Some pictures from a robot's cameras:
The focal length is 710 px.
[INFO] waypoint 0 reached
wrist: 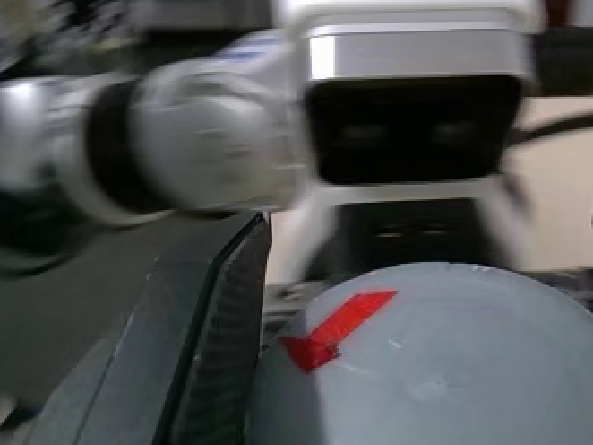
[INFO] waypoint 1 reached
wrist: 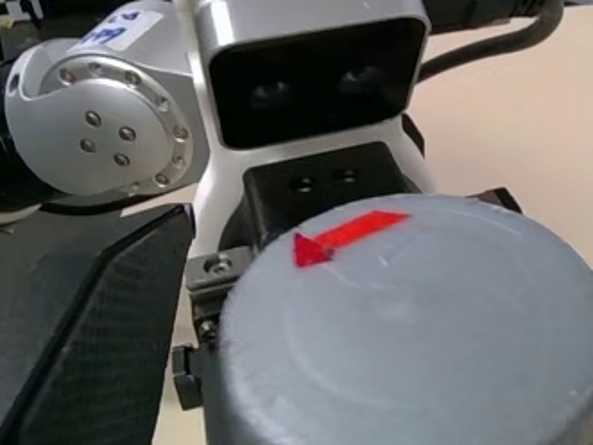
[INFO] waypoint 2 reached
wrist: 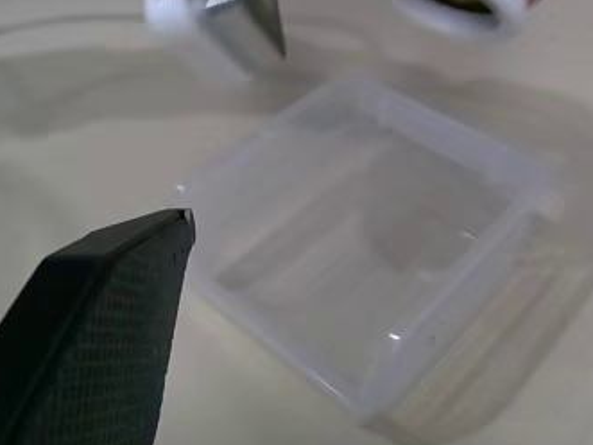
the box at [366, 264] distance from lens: 0.272 m
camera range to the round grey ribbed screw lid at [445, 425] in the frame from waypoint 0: 0.076 m
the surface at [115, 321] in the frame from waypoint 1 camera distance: 0.077 m
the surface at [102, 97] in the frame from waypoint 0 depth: 0.295 m
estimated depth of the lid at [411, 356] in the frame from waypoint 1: 0.074 m
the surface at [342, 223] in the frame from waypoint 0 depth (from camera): 0.162 m
